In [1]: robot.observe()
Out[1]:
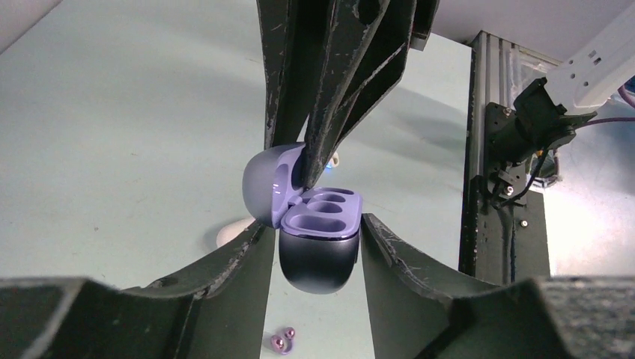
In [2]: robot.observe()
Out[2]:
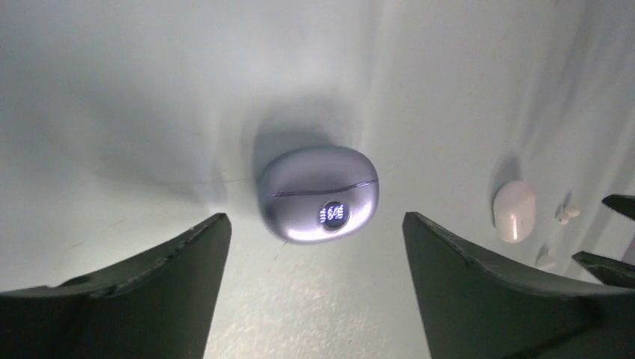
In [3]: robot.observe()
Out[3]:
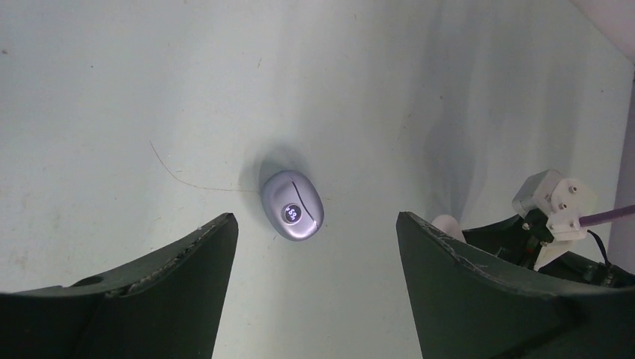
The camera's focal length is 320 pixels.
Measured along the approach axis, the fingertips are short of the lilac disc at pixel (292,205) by 8 cm.
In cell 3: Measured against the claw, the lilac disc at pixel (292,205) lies left.
